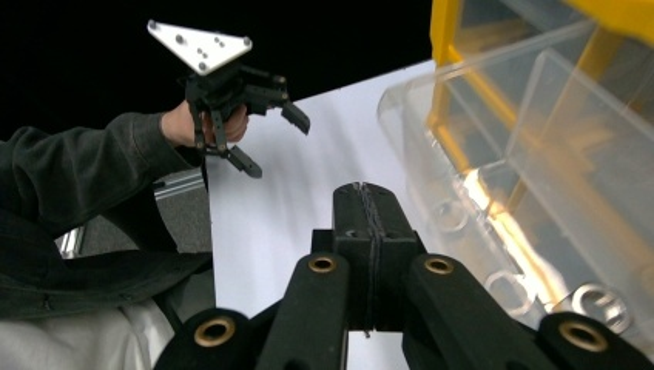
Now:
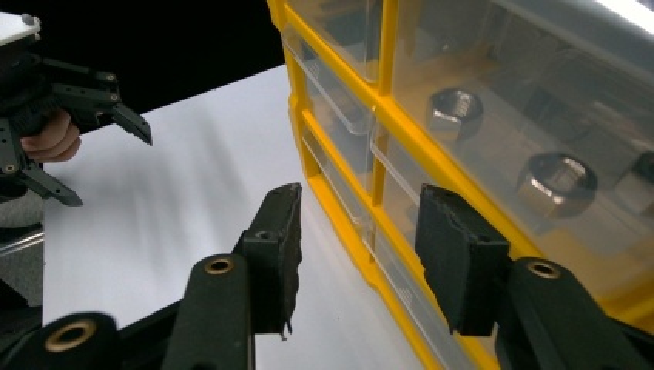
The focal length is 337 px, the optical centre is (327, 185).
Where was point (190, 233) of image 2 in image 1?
[319, 210]
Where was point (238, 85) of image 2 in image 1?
[360, 85]
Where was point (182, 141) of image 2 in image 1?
[312, 131]
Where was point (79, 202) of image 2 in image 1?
[259, 176]
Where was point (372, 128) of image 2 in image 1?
[522, 157]
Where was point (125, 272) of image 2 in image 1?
[268, 233]
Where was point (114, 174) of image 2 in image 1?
[258, 153]
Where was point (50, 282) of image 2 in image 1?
[214, 232]
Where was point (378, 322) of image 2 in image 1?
hidden
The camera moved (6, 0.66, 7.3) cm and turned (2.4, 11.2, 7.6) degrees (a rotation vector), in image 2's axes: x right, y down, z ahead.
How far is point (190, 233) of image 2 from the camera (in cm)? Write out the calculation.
Match in image 1: (319, 210)
Lens distortion: small
Without the rotation = (319, 210) rotated by (-2.4, -11.2, -7.6) degrees = (256, 230)
Parallax in x = 256 - 190 = 66 px
Pixels from centre = 256 - 327 = -71 px
Depth = (focal length × move right - pixels from centre × move ahead) / parallax = (337 × 6 - (-71) × 7.3) / 66 = (2022 - (-518.3)) / 66 = 2540.3 / 66 = 38.5 cm
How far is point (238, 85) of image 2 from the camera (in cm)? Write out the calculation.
Match in image 1: (360, 85)
Lens distortion: small
Without the rotation = (360, 85) rotated by (-2.4, -11.2, -7.6) degrees = (282, 101)
Parallax in x = 282 - 238 = 44 px
Pixels from centre = 282 - 327 = -45 px
Depth = (focal length × move right - pixels from centre × move ahead) / parallax = (337 × 6 - (-45) × 7.3) / 44 = (2022 - (-328.5)) / 44 = 2350.5 / 44 = 53.4 cm
